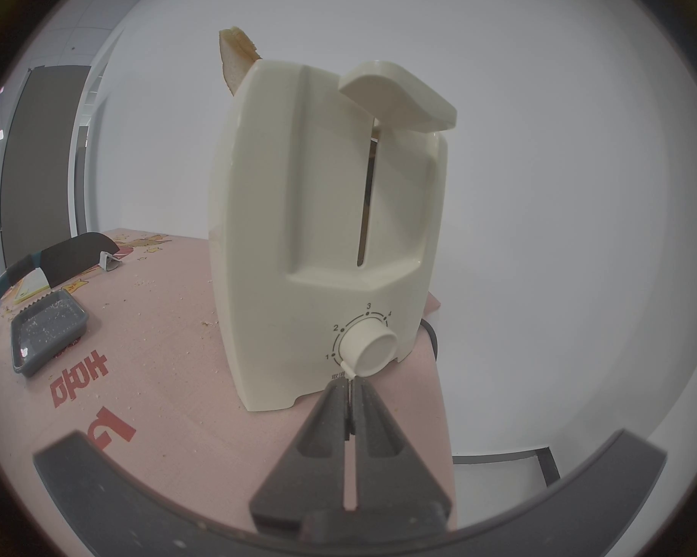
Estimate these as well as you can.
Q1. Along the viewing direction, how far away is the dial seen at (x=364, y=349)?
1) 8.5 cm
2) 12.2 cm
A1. 1

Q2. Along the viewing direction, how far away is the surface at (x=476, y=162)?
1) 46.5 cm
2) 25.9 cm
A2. 2

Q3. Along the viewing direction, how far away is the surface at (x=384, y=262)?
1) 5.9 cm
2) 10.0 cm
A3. 2

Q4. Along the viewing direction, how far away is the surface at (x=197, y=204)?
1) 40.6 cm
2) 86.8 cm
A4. 1

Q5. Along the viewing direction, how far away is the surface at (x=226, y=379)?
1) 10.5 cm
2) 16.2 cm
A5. 1

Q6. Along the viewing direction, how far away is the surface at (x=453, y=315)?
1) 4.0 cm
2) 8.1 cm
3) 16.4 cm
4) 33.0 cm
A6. 4

